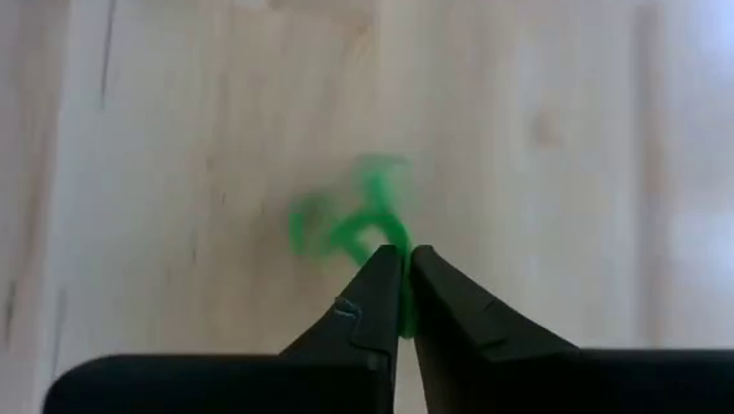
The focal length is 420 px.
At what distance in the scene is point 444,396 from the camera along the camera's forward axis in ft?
0.25

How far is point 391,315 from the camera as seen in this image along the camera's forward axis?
0.07 meters

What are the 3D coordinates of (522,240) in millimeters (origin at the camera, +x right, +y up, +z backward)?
(48, -10, -129)

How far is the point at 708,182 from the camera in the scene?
138mm

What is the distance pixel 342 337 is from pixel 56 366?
9.5cm

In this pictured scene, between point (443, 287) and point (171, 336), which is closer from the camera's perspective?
point (443, 287)

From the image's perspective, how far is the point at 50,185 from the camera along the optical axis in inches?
4.47

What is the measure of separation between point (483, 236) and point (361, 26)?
7.3 centimetres

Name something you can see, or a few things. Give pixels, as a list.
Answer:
- green band (345, 224)

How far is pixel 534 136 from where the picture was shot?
0.430ft

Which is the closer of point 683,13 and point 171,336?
point 171,336

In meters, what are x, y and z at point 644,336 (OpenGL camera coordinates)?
(0.087, -0.041, -0.132)

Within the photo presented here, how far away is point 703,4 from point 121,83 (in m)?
0.19

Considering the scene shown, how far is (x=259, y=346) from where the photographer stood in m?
0.12

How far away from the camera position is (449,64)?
0.423 ft

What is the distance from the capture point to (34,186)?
0.371 feet

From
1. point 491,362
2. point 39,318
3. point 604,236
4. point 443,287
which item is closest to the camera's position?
point 491,362

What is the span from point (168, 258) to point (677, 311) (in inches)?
6.13
